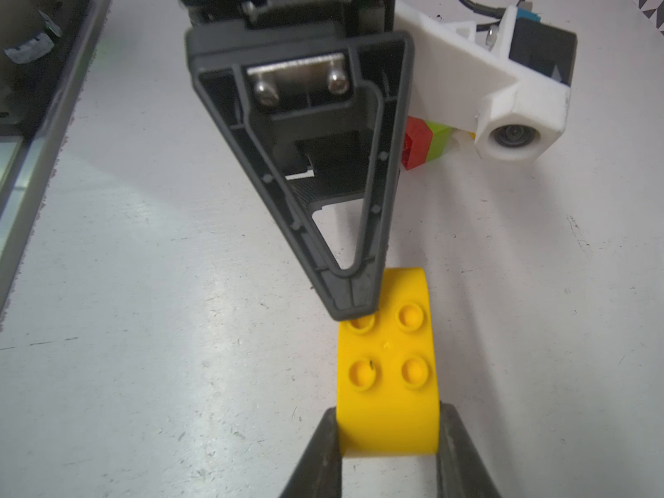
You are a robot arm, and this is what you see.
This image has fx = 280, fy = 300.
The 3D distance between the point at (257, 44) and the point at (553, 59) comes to 12.6 centimetres.
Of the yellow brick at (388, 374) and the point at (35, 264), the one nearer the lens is the yellow brick at (388, 374).
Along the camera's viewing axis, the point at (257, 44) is 8.2 centimetres out.
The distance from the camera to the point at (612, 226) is 22.4 centimetres.
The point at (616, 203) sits 23.5 centimetres from the camera.
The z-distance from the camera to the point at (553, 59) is 11.5 centimetres.
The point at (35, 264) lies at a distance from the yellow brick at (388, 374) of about 24.8 centimetres.
